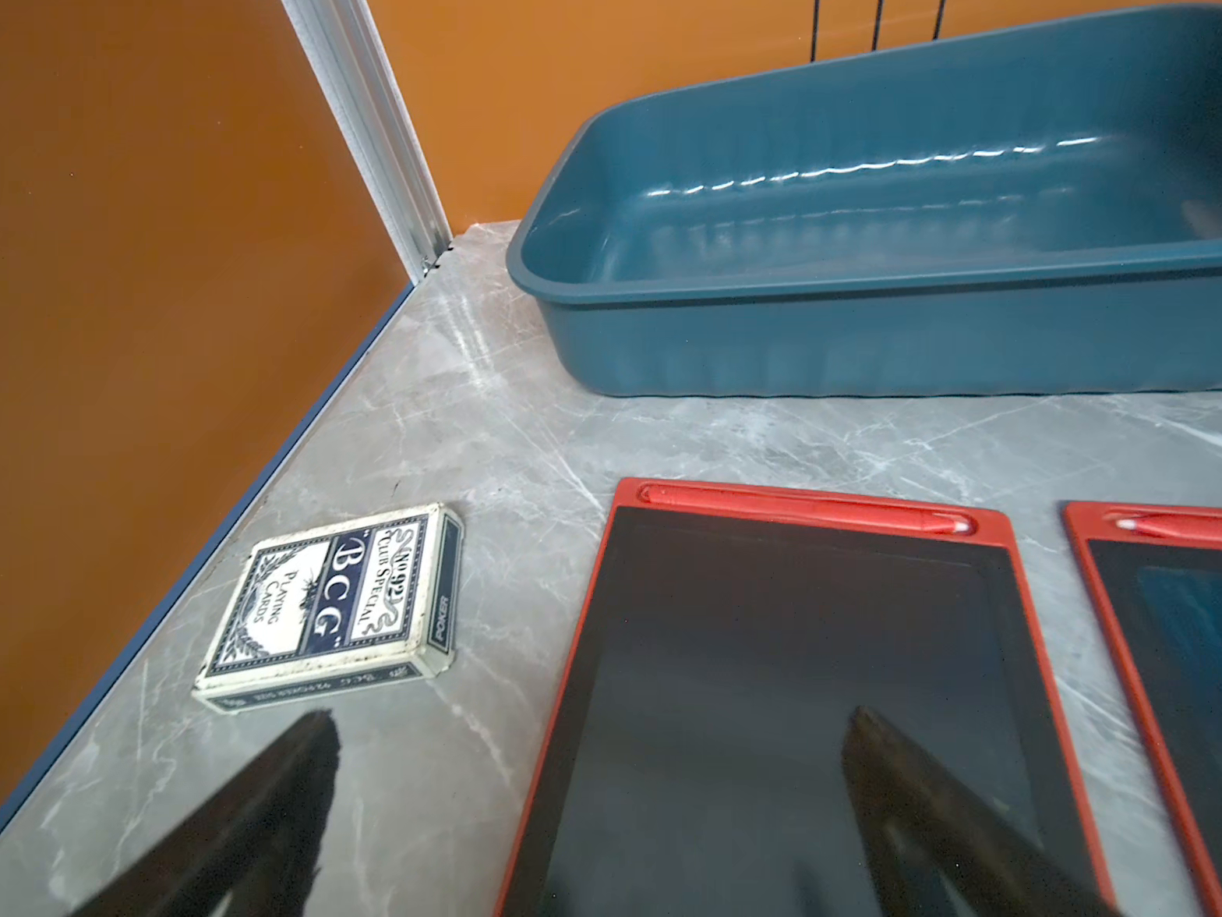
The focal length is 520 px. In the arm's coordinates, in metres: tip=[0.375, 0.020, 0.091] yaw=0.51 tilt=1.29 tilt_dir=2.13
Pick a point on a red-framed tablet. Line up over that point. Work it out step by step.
Red-framed tablet: pixel (789, 694)
Going straight down, the gripper lands at: (638, 843)
Error right in the picture ≈ 0.050 m
Error up in the picture ≈ 0.034 m
Picture right, in the arm's axes = (cos(yaw), sin(yaw)) = (cos(0.51), sin(0.51)) = (0.873, 0.488)
Picture up, in the arm's axes = (-sin(yaw), cos(yaw)) = (-0.488, 0.873)
Move = error right · picture right + error up · picture up = 0.050 · (0.873, 0.488) + 0.034 · (-0.488, 0.873) = (0.027, 0.054) m
Target = tip + move = (0.375, 0.020) + (0.027, 0.054) = (0.402, 0.074) m
Distance to move = √(0.027² + 0.054²) = 0.060 m
Lined up before moving (within 0.02 m)? 0.060 ≥ 0.02, so no
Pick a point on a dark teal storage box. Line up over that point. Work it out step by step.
Dark teal storage box: pixel (912, 338)
Going straight down, the gripper lands at: (638, 843)
Error right in the picture ≈ 0.119 m
Error up in the picture ≈ 0.135 m
Picture right, in the arm's axes = (cos(yaw), sin(yaw)) = (cos(0.51), sin(0.51)) = (0.873, 0.488)
Picture up, in the arm's axes = (-sin(yaw), cos(yaw)) = (-0.488, 0.873)
Move = error right · picture right + error up · picture up = 0.119 · (0.873, 0.488) + 0.135 · (-0.488, 0.873) = (0.038, 0.176) m
Target = tip + move = (0.375, 0.020) + (0.038, 0.176) = (0.413, 0.196) m
Distance to move = √(0.038² + 0.176²) = 0.180 m
Lined up before moving (within 0.02 m)? 0.180 ≥ 0.02, so no
